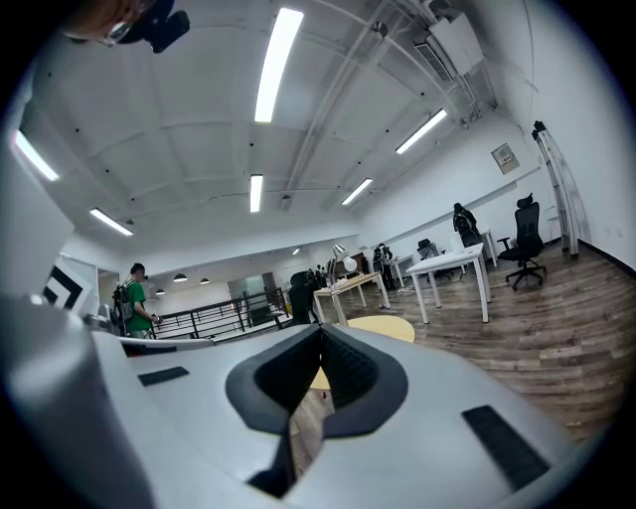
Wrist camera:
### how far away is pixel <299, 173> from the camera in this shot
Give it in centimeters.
356.7

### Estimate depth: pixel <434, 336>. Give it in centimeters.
130.0

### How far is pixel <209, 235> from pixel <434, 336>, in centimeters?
530.7

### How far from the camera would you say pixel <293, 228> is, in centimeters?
495.2

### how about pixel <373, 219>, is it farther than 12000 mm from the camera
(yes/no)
No

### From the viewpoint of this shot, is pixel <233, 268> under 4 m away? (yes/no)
No

